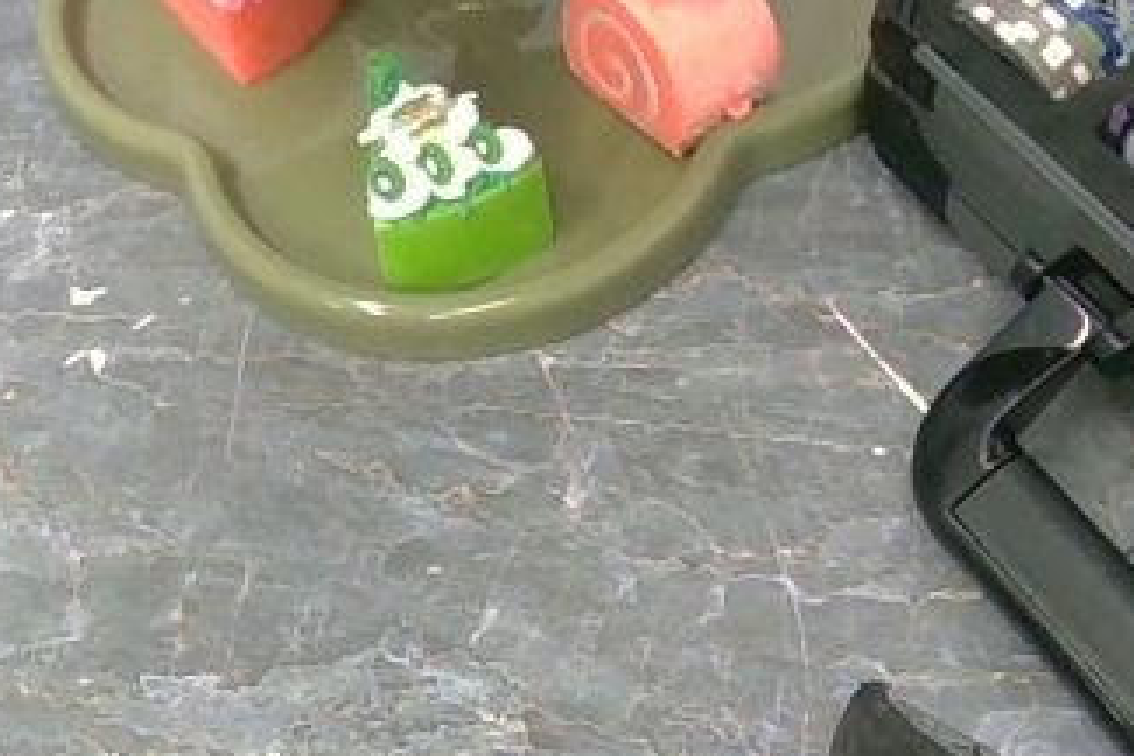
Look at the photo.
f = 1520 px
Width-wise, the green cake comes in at 4.4 cm.
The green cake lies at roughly 39.1 cm from the camera.
